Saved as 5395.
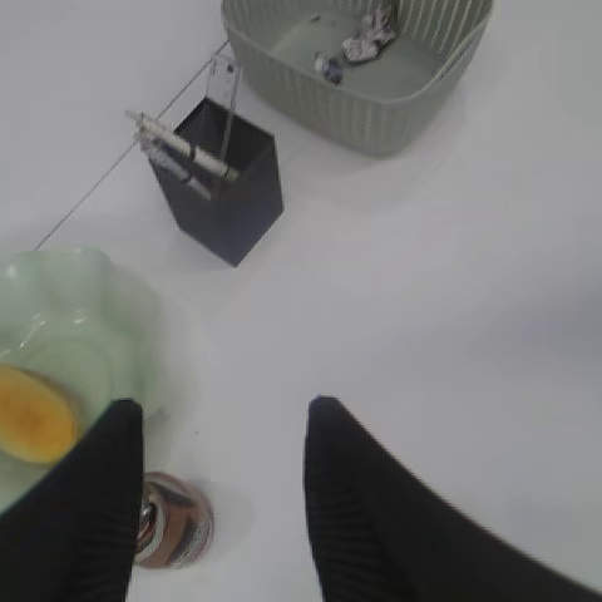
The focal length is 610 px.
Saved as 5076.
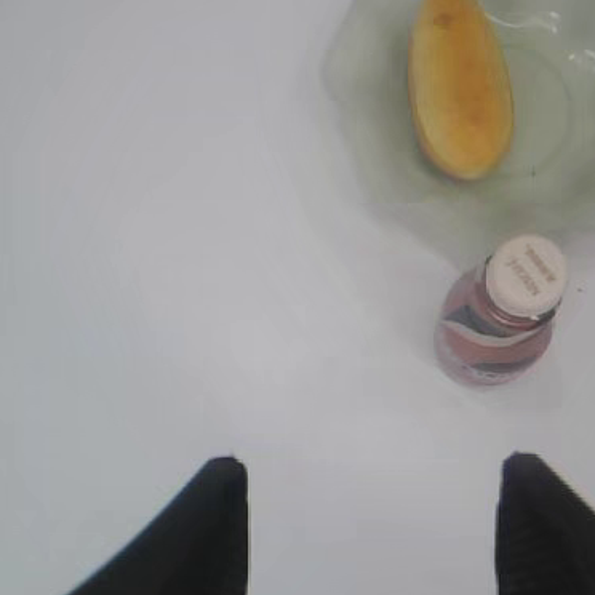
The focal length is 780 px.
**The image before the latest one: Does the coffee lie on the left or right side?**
left

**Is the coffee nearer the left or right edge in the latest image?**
right

